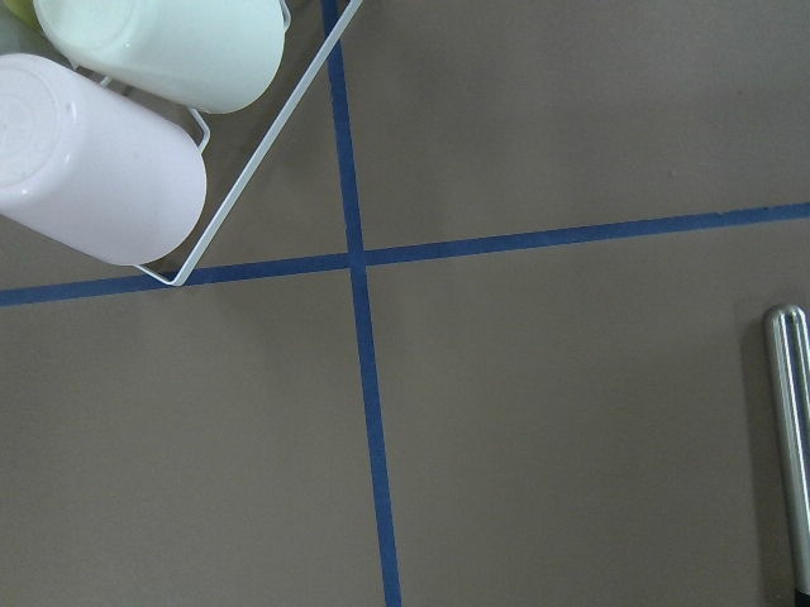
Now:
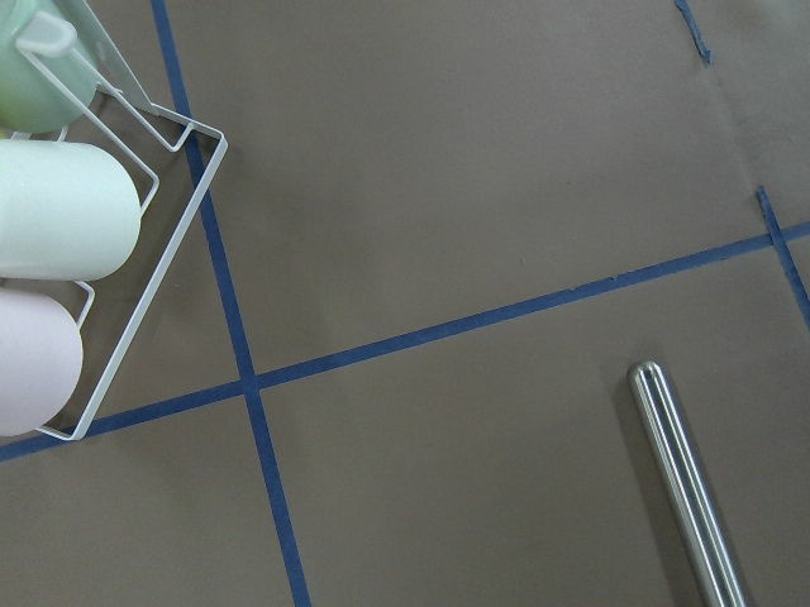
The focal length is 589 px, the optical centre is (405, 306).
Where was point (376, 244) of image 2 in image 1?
[513, 129]
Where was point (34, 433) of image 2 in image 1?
[136, 270]
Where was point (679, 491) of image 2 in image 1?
[794, 443]
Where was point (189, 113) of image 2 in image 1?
out of view
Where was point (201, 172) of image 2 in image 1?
[336, 17]
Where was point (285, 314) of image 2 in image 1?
[404, 190]
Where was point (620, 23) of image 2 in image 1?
out of view
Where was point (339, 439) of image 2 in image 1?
[442, 331]
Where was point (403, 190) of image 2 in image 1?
[552, 71]
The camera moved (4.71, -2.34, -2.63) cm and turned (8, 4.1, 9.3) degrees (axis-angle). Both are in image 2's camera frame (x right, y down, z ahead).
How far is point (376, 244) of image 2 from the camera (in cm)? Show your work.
In image 1: (513, 129)
Lens distortion: small
Corrected for the turn = (513, 129) rotated by (-8, -4.1, -9.3) degrees = (445, 205)
Disparity in x = 445 − 376 = 69 px
Pixels from centre = 445 − 405 = 40 px
Depth = (focal length × move right − pixels from centre × move ahead) ÷ disparity = (589 × 4.71 − 40 × (-2.63)) ÷ 69 = (2774.19 − (-105.2)) ÷ 69 = 2879.39 ÷ 69 = 41.7 cm
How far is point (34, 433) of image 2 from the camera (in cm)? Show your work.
In image 1: (136, 270)
Lens distortion: small
Corrected for the turn = (136, 270) rotated by (-8, -4.1, -9.3) degrees = (86, 402)
Disparity in x = 86 − 34 = 52 px
Pixels from centre = 86 − 405 = -319 px
Depth = (focal length × move right − pixels from centre × move ahead) ÷ disparity = (589 × 4.71 − (-319) × (-2.63)) ÷ 52 = (2774.19 − 838.97) ÷ 52 = 1935.22 ÷ 52 = 37.2 cm
